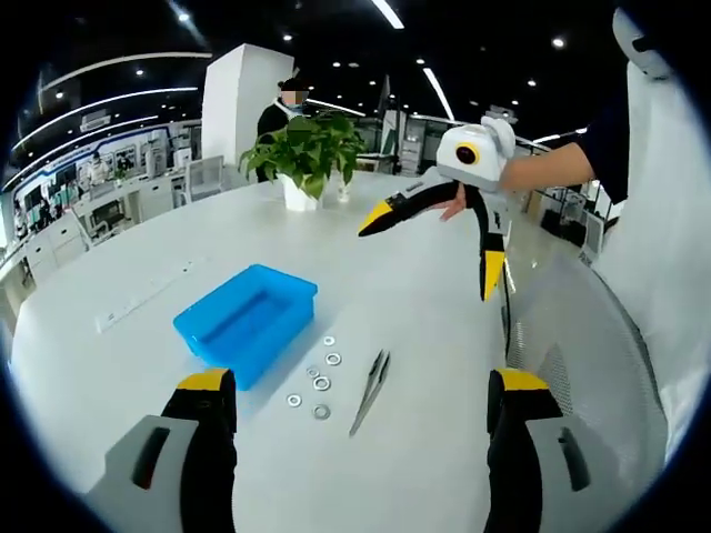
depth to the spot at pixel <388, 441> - 17.9 centimetres.
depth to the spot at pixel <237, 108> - 218.6 centimetres.
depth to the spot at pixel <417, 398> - 22.4 centimetres.
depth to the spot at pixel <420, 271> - 46.4 centimetres.
